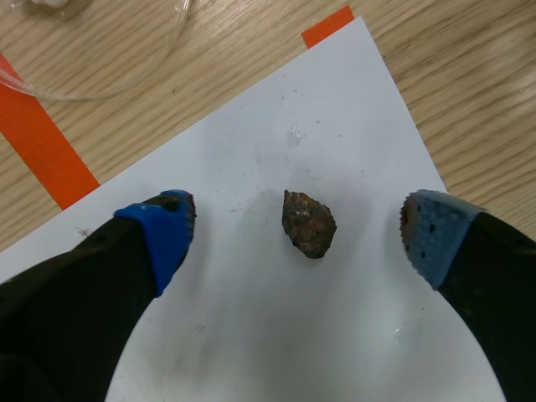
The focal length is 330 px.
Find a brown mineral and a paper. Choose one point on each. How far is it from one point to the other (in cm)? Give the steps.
Brown mineral: at (308, 224), depth ≈ 11.4 cm
Paper: at (335, 108), depth ≈ 12.3 cm
Offset across the image ≈ 4.4 cm
Depth offset = 12.3 - 11.4 = 0.9 cm
Distance = √(offset across the image² + depth offset²) = √(4.4² + 0.9²) = 4.5 cm
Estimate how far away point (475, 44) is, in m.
0.118
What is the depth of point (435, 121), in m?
0.125
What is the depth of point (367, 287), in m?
0.141
